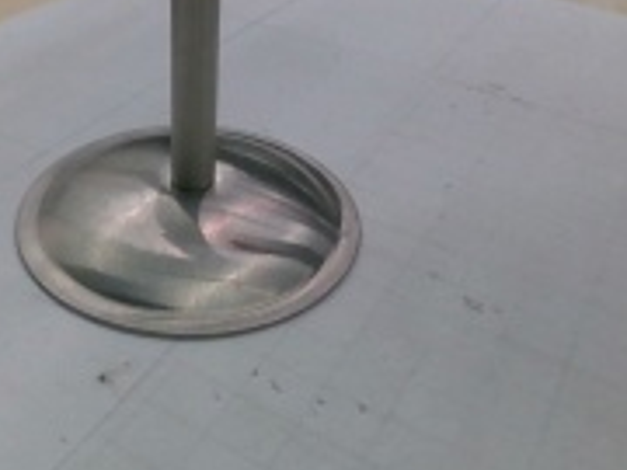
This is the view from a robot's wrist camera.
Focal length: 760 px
Question: what's the real distance pixel (67, 71) to pixel (465, 248)
Use cm. Answer in JSON.
Answer: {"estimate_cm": 25.2}

Question: what's the real distance pixel (137, 106) to pixel (364, 395)
Use cm. Answer in JSON.
Answer: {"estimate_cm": 22.0}

Question: what's the real distance pixel (339, 120) to pixel (506, 245)
Use cm. Answer in JSON.
Answer: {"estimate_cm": 12.3}

